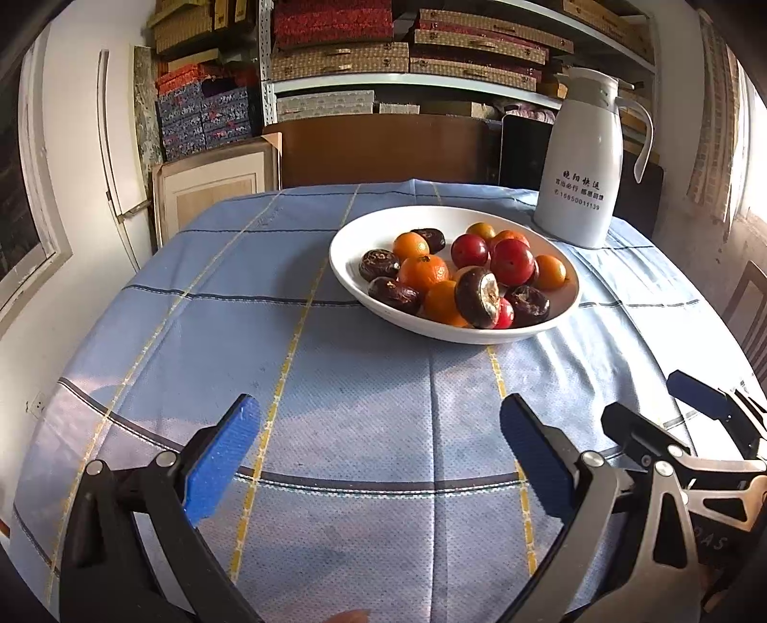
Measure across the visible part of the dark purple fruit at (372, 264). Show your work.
True size ≈ 3.8 cm
Edges: (358, 267), (398, 260)
Size in the image = √((398 − 358)² + (267 − 260)²) = 41 px
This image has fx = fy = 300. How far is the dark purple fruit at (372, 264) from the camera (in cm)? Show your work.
Distance from the camera = focal length × true size / size in the image = 300 × 3.8 / 41 = 27.8 cm
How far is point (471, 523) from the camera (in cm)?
12.6
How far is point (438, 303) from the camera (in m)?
0.210
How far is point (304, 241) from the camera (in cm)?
37.6
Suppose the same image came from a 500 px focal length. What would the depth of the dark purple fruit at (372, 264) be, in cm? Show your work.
Distance from the camera = focal length × true size / size in the image = 500 × 3.8 / 41 = 46.3 cm
